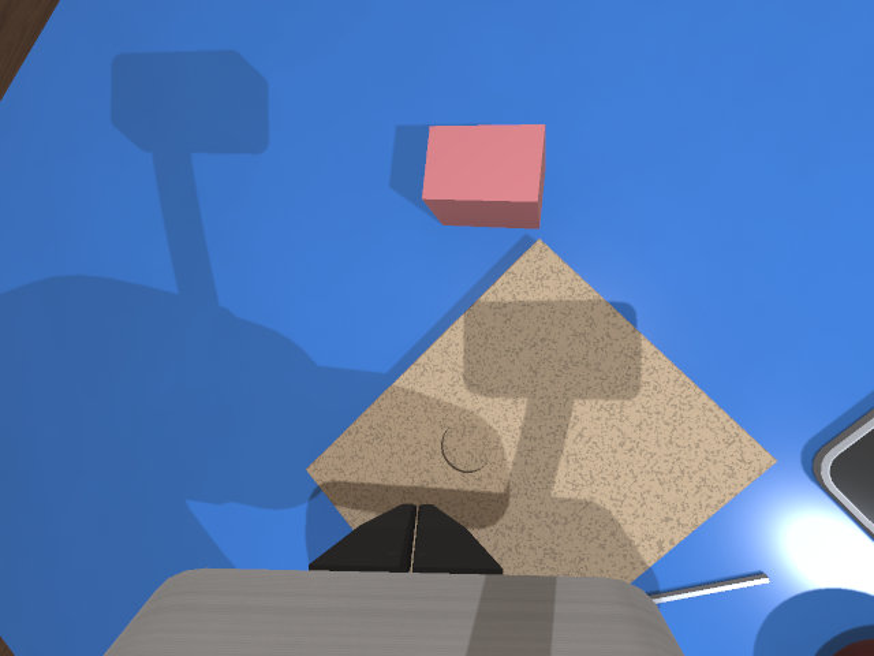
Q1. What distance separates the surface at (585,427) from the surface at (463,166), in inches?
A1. 4.5

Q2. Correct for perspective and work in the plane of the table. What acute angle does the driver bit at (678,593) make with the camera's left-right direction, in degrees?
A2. 18

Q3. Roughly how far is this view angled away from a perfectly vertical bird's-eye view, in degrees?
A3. 14

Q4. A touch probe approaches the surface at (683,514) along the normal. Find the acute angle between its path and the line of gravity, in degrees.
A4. 0

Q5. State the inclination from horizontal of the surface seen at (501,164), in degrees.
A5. 0

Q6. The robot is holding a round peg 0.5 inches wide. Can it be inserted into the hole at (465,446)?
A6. Yes.

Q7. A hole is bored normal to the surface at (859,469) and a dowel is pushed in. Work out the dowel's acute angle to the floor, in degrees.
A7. 90

